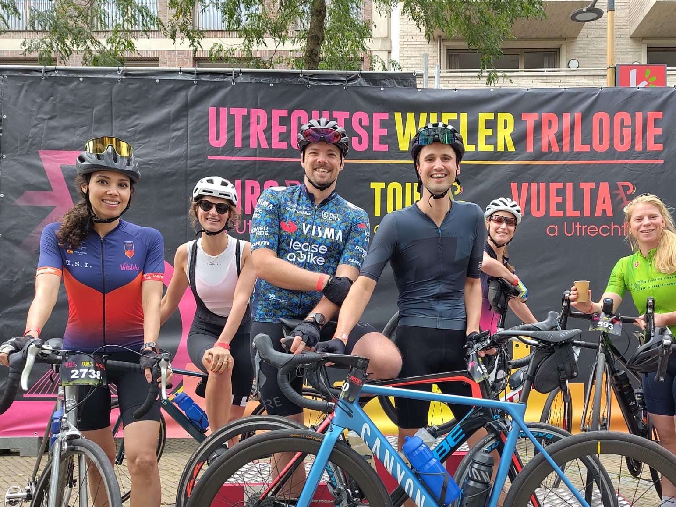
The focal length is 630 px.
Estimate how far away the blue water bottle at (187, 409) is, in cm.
416.0
